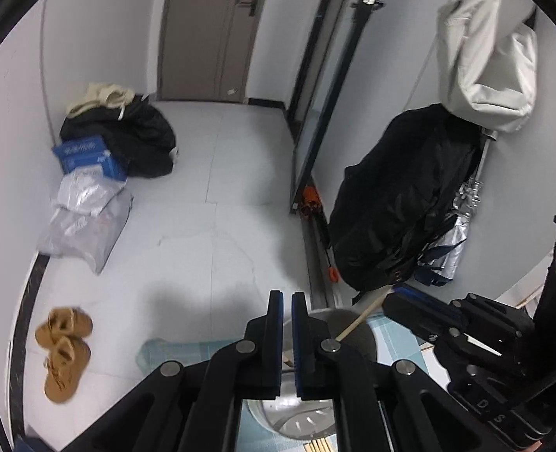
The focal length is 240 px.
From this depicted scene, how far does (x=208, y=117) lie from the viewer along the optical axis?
1731mm

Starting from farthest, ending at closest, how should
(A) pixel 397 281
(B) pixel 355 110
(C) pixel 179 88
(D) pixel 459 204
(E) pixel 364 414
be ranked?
(C) pixel 179 88, (B) pixel 355 110, (A) pixel 397 281, (D) pixel 459 204, (E) pixel 364 414

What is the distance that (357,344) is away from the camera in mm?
190

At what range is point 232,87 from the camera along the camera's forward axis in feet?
6.43

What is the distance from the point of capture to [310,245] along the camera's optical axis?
3.320 ft

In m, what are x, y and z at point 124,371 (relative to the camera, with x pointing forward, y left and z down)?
(0.521, 0.475, 0.433)

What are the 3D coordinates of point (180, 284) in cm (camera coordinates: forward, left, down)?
(77.8, 34.6, 20.2)

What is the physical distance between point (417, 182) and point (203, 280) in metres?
0.73

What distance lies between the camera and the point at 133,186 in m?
1.05

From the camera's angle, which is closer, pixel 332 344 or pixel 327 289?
pixel 332 344

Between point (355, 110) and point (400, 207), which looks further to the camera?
point (355, 110)

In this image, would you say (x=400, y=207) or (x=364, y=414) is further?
(x=400, y=207)

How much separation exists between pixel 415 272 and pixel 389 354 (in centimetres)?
18.7

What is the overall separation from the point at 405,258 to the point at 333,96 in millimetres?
573

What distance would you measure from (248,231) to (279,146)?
0.81 metres

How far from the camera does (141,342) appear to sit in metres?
0.60

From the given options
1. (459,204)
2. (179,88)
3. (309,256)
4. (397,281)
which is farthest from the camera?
(179,88)

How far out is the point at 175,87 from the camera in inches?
72.91

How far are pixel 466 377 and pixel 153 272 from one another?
0.90 metres

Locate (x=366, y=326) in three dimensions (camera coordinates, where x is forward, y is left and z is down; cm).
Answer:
(18.5, -7.7, 8.6)

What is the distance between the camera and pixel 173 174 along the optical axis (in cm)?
117.1

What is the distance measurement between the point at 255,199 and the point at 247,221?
15.9 cm

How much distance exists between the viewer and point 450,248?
1.136ft
